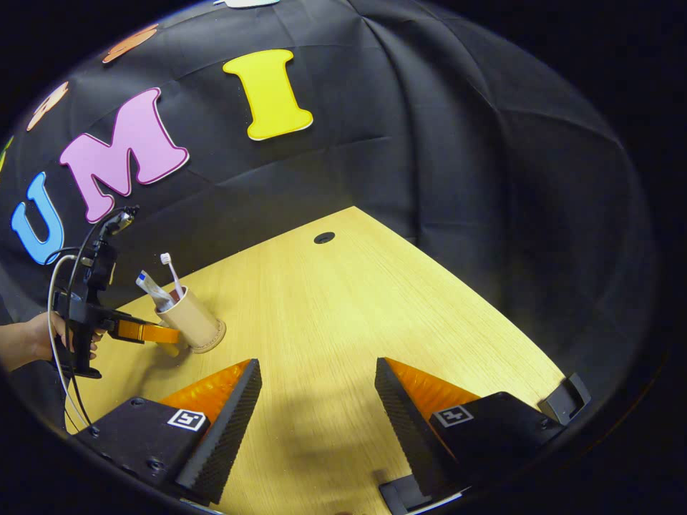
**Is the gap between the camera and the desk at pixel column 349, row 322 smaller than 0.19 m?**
No.

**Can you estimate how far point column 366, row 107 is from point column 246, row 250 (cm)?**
~56.5 cm

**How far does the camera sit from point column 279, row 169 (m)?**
Estimated at 0.531 m.

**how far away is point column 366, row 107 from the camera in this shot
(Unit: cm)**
Roughly 49.2 cm from the viewpoint.

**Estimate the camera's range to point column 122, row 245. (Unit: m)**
0.434 m or so.

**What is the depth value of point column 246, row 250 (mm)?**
I'd say 614 mm.

